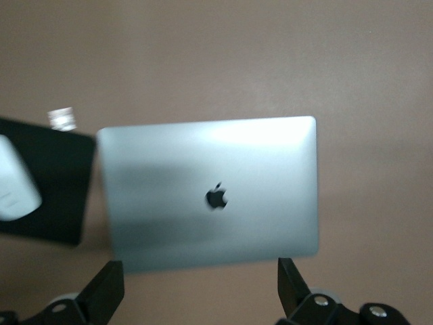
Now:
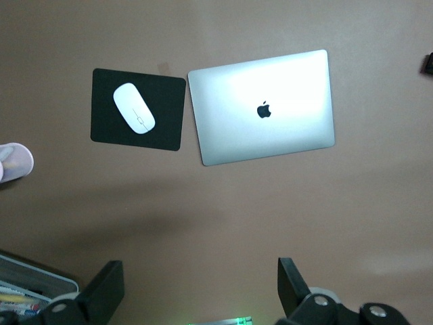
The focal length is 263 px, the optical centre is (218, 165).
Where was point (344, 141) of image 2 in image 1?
[331, 248]
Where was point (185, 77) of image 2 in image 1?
[95, 136]
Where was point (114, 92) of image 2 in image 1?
out of view
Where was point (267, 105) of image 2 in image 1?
[222, 191]
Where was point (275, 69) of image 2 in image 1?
[237, 136]
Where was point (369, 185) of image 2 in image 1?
hidden
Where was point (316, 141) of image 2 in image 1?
[292, 246]
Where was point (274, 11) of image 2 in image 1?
[242, 52]
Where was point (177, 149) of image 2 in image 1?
[75, 245]
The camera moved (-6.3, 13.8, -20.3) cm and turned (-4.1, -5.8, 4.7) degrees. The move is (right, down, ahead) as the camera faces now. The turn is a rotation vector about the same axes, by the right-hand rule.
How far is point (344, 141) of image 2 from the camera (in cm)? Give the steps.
Same point in image 1: (331, 248)
Lens distortion: small
Without the rotation = (331, 248) rotated by (4.1, 5.8, -4.7) degrees = (368, 221)
Parallax in y = 221 − 141 = 80 px
Pixels from centre = 221 − 165 = 56 px
Depth = (focal length × move down − pixels from centre × move ahead) / parallax = (263 × 13.8 − 56 × (-20.3)) / 80 = (3629.4 − (-1136.8)) / 80 = 4766.2 / 80 = 59.6 cm
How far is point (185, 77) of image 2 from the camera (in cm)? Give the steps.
Same point in image 1: (95, 136)
Lens distortion: small
Without the rotation = (95, 136) rotated by (4.1, 5.8, -4.7) degrees = (123, 127)
Parallax in x = 123 − 185 = -62 px
Pixels from centre = 123 − 218 = -95 px
Depth = (focal length × move right − pixels from centre × move ahead) / parallax = (263 × (-6.3) − (-95) × (-20.3)) / (-62) = (-1656.9 − 1928.5) / (-62) = -3585.4 / (-62) = 57.8 cm
